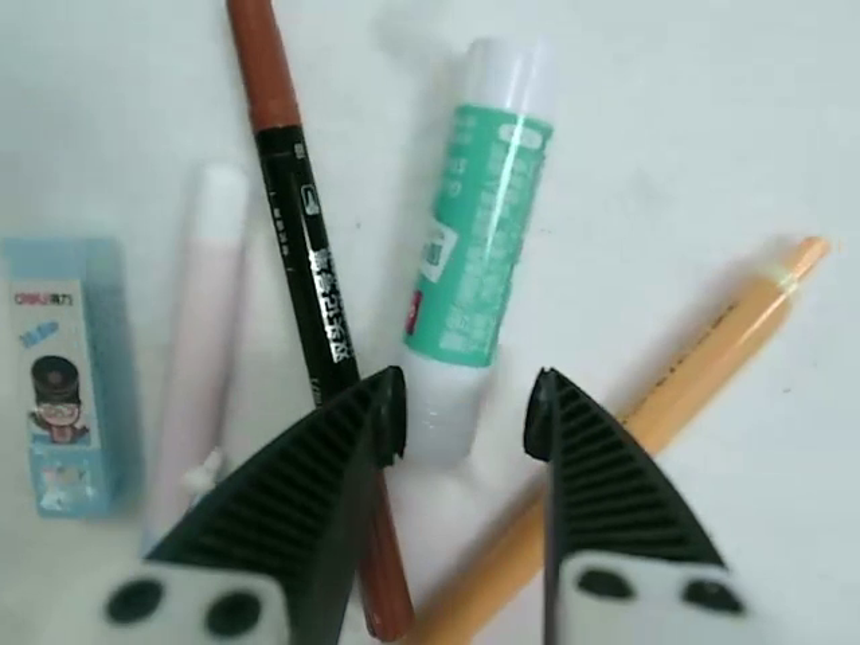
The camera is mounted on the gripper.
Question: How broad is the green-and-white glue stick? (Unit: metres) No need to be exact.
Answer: 0.02 metres.

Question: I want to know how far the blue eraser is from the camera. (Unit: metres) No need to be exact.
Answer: 0.13 metres.

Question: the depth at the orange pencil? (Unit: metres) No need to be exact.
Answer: 0.14 metres.

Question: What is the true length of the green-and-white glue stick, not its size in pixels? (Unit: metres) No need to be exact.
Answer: 0.09 metres.

